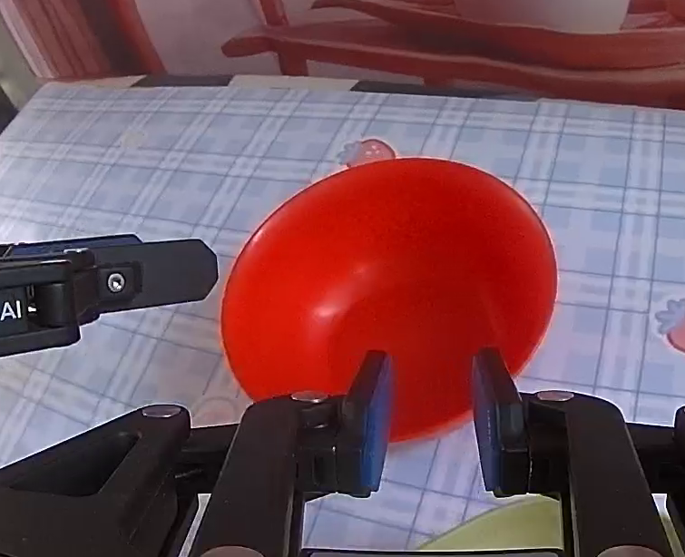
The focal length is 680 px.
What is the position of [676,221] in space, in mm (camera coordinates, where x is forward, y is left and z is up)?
(272, -146, 23)

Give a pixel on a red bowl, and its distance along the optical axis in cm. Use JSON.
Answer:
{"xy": [392, 280], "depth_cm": 27.7}

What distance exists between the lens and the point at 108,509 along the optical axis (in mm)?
68

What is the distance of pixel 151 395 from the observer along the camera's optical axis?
296 mm

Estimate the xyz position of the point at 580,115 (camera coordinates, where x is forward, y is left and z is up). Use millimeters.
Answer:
(334, -124, 85)

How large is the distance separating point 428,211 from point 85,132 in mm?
293

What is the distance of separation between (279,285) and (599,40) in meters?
0.28

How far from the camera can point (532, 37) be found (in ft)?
1.37

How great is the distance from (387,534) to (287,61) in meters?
0.39

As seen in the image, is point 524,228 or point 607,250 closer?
point 524,228

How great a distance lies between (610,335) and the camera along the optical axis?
0.822 ft

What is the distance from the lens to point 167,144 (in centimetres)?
40.8

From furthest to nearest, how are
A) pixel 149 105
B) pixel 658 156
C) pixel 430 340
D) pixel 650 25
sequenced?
1. pixel 149 105
2. pixel 650 25
3. pixel 658 156
4. pixel 430 340

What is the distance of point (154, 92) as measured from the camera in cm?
45.9

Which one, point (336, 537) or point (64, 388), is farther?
point (64, 388)

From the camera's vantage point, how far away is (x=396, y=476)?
0.24 metres

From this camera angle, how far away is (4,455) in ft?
0.98

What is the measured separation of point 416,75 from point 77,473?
0.45m
